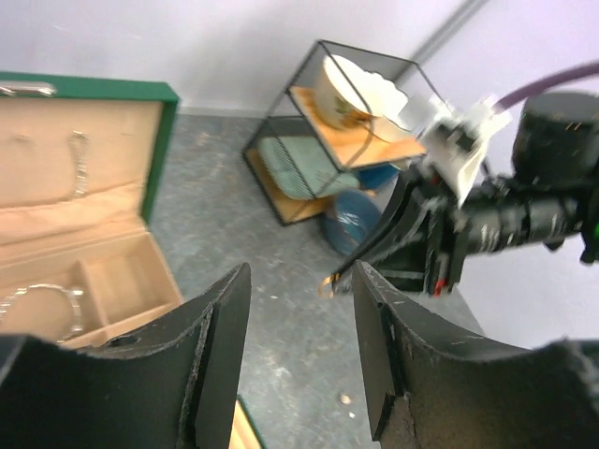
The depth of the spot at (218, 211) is fifty-seven centimetres.
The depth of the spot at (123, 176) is thirty-seven centimetres.
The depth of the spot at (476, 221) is twenty-eight centimetres.
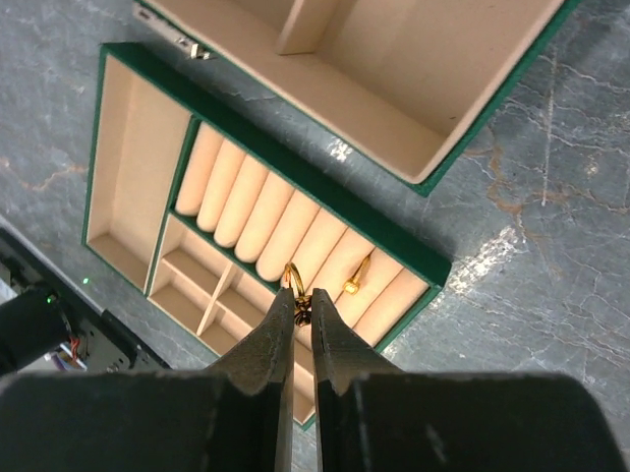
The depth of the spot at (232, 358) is eight centimetres.
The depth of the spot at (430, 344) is twenty-two centimetres.
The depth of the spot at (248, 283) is twenty-five centimetres.
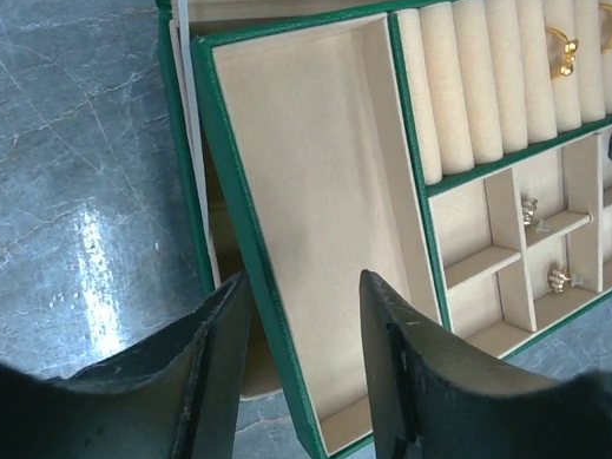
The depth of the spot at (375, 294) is twelve centimetres.
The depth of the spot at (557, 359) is thirty-four centimetres.
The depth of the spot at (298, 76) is sixteen centimetres.
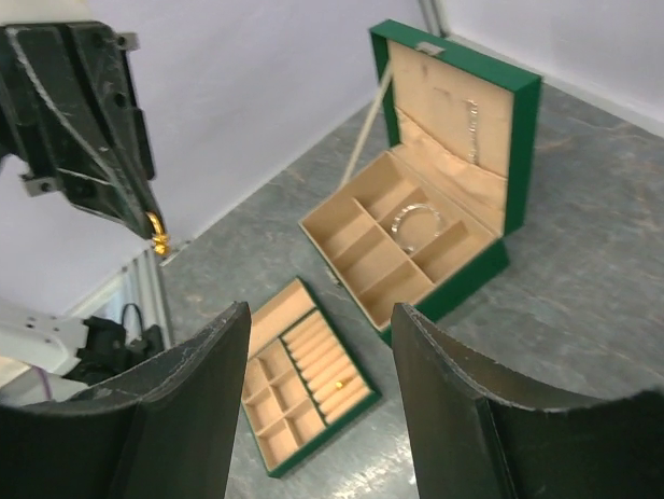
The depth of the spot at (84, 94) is twenty-three centimetres.
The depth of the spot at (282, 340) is fifty-six centimetres.
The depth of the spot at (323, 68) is seventy-nine centimetres.
